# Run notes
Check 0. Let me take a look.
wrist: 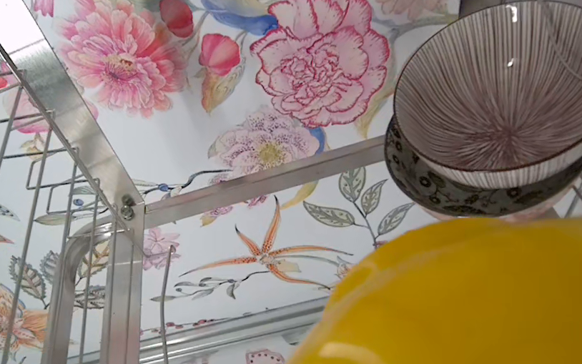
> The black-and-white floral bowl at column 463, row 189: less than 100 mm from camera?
No.
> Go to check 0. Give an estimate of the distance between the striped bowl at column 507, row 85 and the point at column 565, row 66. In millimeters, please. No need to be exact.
32 mm or so.
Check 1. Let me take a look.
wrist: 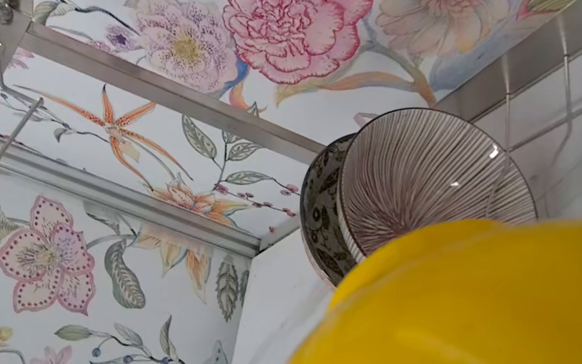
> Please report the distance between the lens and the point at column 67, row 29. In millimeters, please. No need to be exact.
475 mm.
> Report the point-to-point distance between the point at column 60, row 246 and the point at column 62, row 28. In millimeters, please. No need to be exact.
My estimate is 342 mm.
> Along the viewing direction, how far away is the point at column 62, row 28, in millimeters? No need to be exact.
It's roughly 474 mm from the lens.
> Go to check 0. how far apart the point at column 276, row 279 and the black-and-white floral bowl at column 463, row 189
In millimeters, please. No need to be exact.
approx 490 mm
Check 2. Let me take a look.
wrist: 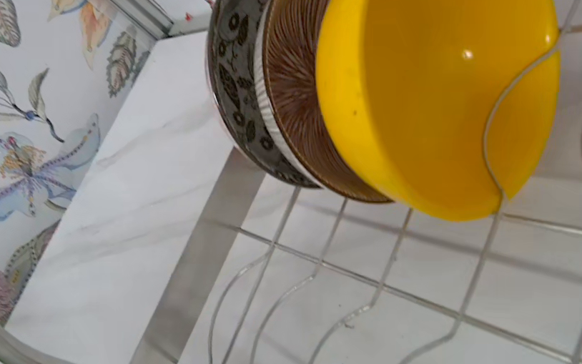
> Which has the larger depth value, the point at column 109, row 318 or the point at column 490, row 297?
Probably the point at column 109, row 318.
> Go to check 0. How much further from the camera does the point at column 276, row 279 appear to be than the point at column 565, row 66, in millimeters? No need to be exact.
My estimate is 447 mm.
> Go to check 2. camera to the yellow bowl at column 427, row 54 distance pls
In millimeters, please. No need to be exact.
Close to 205 mm.
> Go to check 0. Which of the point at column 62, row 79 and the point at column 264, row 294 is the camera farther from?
The more distant is the point at column 264, row 294.
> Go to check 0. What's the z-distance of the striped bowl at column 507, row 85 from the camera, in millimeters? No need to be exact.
About 310 mm from the camera.
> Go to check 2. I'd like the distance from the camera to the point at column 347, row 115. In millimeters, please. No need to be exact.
I'd say 171 mm.
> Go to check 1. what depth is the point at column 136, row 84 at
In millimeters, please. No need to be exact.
Somewhere near 329 mm.
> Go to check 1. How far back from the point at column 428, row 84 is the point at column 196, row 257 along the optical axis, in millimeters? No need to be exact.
About 327 mm further away.
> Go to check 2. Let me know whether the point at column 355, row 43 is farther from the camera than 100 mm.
Yes.
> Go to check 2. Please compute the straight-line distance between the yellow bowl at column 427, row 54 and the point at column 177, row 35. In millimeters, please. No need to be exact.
Approximately 542 mm.
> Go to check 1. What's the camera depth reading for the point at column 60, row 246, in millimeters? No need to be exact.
Around 691 mm.
